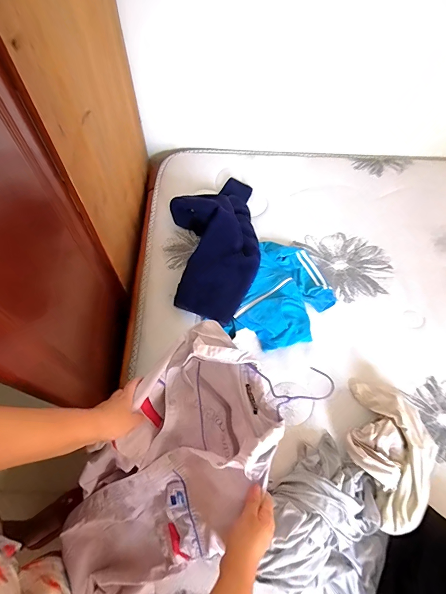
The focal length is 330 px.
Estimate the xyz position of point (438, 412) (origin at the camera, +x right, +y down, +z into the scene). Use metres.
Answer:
(0.536, 0.288, 0.822)

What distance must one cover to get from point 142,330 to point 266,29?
40.43 inches

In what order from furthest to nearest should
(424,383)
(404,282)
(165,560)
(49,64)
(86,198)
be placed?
(404,282)
(424,383)
(86,198)
(165,560)
(49,64)

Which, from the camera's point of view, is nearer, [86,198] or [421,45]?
[86,198]

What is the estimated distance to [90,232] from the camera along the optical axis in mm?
760

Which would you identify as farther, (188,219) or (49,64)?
(188,219)

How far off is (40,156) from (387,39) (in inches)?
47.43

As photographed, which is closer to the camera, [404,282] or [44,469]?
[404,282]

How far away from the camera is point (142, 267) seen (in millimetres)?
1003

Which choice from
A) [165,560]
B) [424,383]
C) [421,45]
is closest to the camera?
[165,560]

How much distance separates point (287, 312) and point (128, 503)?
1.859 ft

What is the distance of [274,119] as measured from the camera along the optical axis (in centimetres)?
131.5

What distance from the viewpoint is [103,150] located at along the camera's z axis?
2.440ft

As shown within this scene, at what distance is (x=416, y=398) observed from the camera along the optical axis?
83.4 cm

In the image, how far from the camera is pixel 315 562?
64.1 centimetres

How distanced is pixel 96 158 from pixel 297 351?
2.196 ft

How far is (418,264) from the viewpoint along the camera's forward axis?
1007mm

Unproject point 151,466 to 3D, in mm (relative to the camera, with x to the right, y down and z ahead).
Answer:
(-126, 296, 578)

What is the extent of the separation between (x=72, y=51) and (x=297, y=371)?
2.747ft

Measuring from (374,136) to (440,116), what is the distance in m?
0.22

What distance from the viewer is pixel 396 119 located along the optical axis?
1265 mm

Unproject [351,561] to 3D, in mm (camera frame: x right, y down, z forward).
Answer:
(257, 531, 664)

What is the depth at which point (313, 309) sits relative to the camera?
929 millimetres
